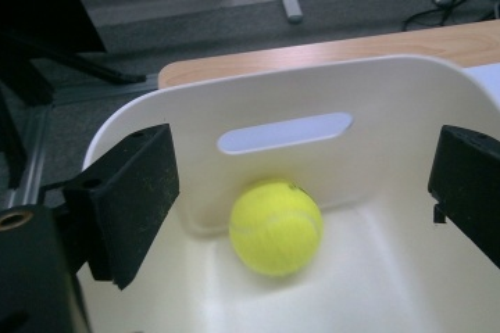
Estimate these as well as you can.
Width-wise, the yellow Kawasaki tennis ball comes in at 0.06 m.
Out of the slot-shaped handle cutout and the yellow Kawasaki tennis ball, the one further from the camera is the slot-shaped handle cutout.
